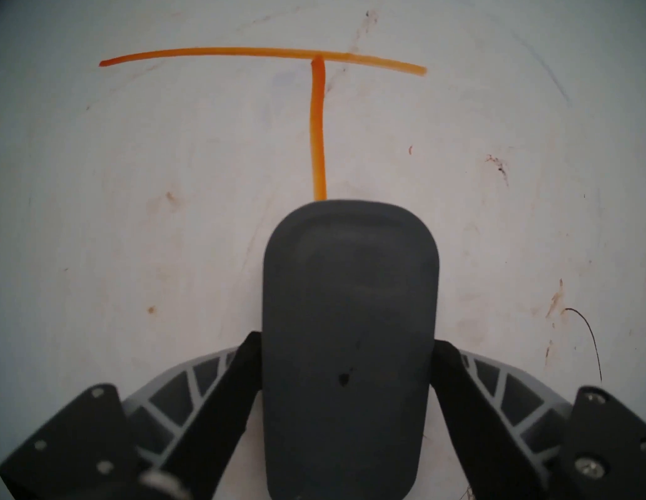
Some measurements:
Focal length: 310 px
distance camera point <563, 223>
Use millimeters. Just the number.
124
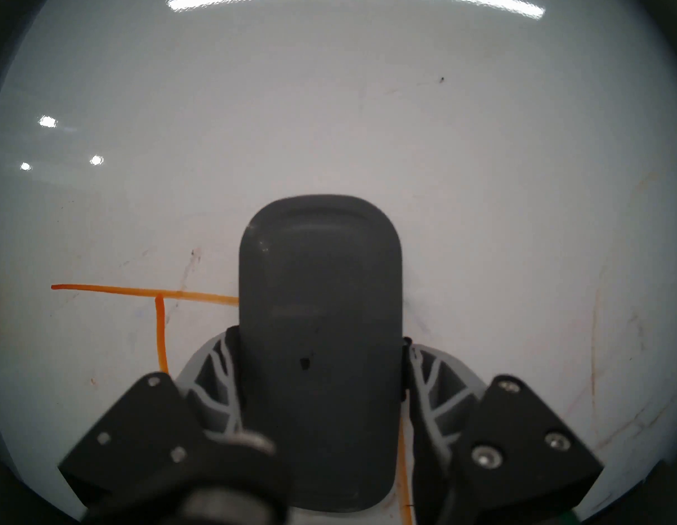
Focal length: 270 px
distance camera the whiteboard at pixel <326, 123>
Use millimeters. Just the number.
107
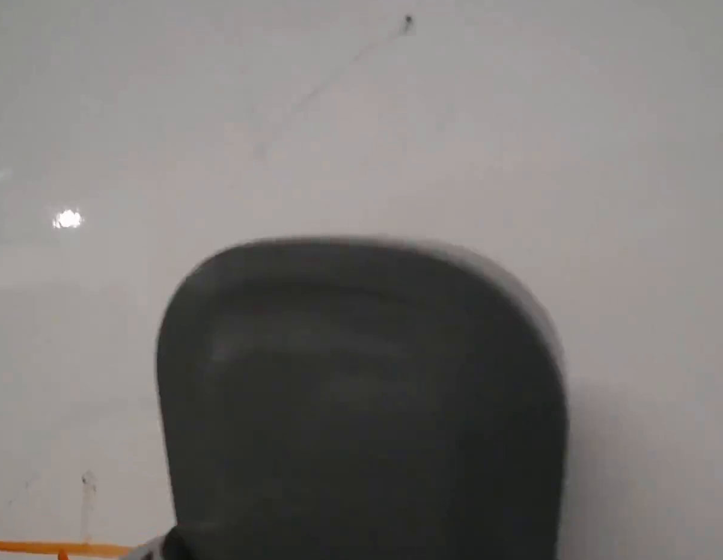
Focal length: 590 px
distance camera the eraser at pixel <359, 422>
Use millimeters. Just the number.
72
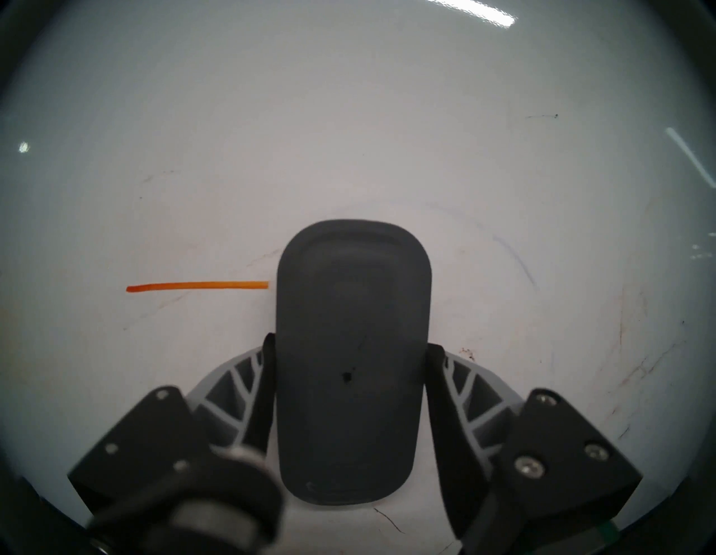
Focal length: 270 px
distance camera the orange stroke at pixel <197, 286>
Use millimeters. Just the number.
110
